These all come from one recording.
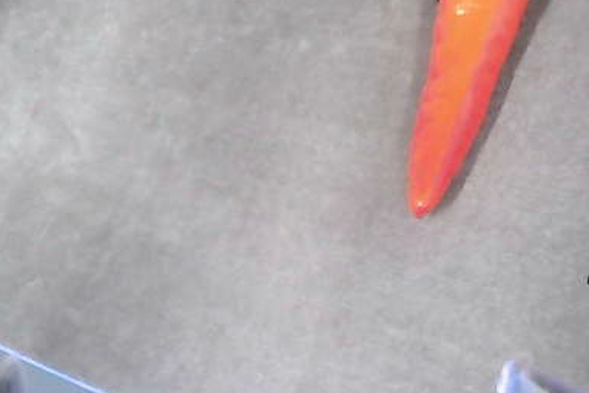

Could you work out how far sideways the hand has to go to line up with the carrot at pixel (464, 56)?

3.6 in right

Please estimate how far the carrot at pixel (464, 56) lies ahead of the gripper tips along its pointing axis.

approx. 8.4 in

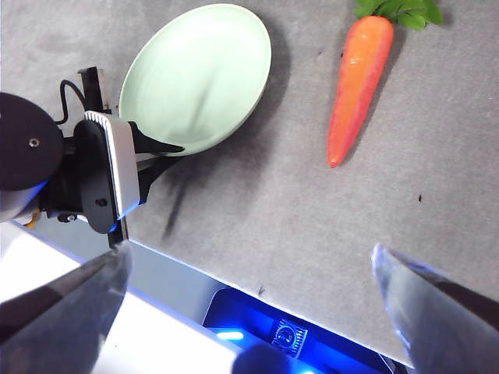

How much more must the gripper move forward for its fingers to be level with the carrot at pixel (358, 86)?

approx. 8.2 in

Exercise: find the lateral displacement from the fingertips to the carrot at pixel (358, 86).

3.6 in right

